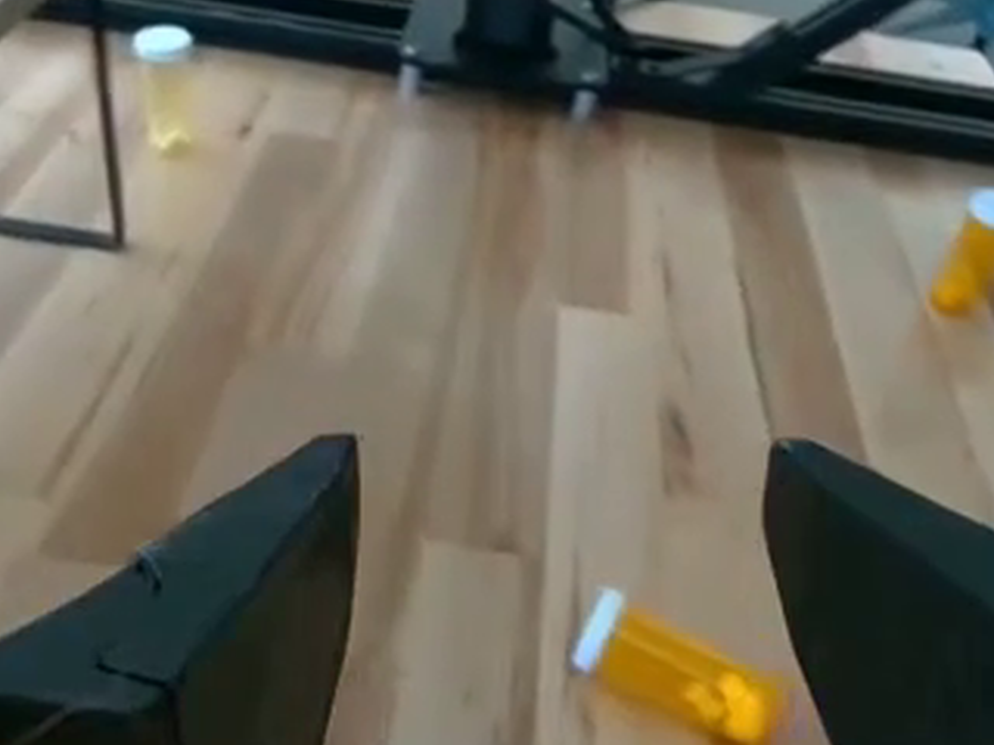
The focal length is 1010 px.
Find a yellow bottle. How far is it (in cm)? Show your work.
Location: (653, 662)
Edges: (586, 624), (773, 729)
Apparent size = sqrt((773 - 586)^2 + (729 - 624)^2) = 214 px
Actual size ≈ 6.4 cm
Depth = focal length * actual size / apparent size = 1010 * 6.4 / 214 = 30.2 cm
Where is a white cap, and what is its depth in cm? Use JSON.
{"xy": [163, 41], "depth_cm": 49.2}
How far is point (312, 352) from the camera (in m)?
0.424
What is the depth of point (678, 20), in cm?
71.1
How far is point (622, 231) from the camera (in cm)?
51.9
